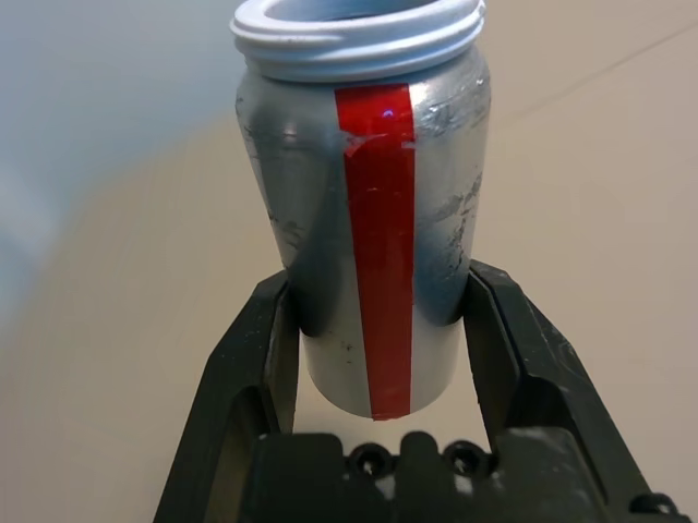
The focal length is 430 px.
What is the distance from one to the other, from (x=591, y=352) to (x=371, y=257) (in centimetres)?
17.0

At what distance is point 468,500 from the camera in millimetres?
55

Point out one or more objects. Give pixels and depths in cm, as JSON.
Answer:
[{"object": "bottle", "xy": [372, 218], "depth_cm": 7.9}]

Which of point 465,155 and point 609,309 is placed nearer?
point 465,155

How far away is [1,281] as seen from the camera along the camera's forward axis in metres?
0.522

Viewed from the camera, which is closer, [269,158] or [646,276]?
[269,158]

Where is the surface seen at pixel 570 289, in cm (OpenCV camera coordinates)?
(12.1, 1.4, 23.5)

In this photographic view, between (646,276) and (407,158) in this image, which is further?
(646,276)

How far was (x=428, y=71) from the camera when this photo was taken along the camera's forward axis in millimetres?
68

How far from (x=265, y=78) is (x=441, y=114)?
0.030m

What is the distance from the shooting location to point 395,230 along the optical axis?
0.265ft

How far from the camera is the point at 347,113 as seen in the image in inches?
2.64

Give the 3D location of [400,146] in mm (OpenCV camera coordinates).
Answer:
(8, -19, 70)

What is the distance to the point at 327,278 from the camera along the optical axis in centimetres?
9.2

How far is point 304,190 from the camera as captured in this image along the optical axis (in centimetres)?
7.7

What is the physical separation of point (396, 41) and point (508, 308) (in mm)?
58

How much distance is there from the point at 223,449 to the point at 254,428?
14mm

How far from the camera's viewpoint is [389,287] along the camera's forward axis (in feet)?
0.295
